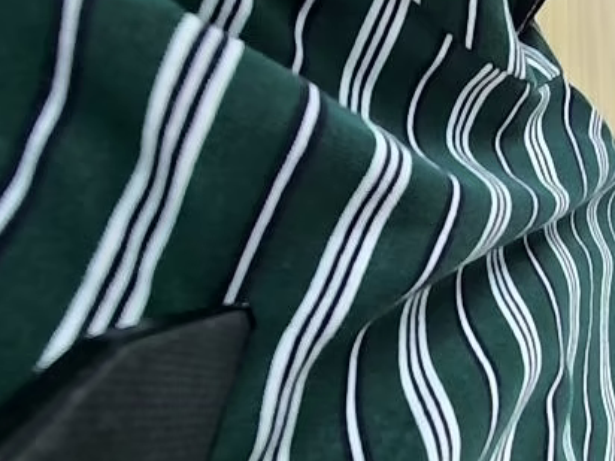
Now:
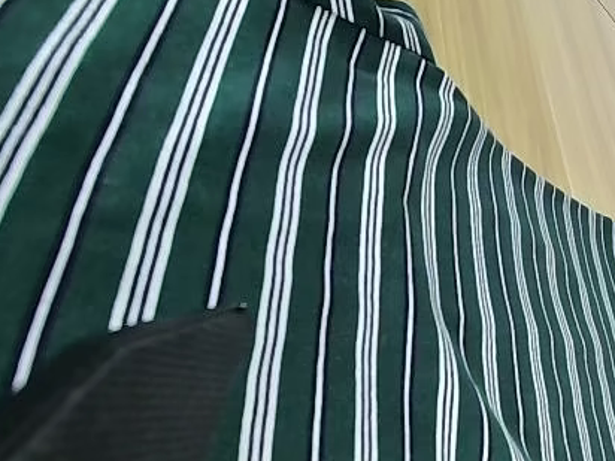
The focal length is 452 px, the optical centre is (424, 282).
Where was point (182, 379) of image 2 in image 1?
on the gripper
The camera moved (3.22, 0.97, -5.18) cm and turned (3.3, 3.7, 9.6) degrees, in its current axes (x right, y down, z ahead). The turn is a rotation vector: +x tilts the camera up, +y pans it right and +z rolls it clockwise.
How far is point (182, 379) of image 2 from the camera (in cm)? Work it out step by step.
Same point in image 1: it moves with the camera, so can't triangulate
Depth ≈ 7.0 cm
